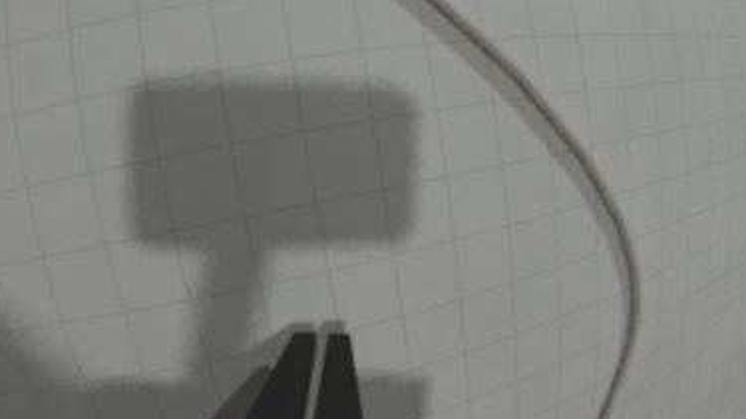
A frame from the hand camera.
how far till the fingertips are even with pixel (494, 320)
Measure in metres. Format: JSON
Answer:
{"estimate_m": 0.02}
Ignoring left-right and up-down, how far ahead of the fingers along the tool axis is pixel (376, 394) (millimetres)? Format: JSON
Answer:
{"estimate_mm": 8}
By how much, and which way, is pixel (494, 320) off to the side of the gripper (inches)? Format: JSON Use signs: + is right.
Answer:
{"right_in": 2}
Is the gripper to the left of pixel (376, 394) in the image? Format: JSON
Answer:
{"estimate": true}
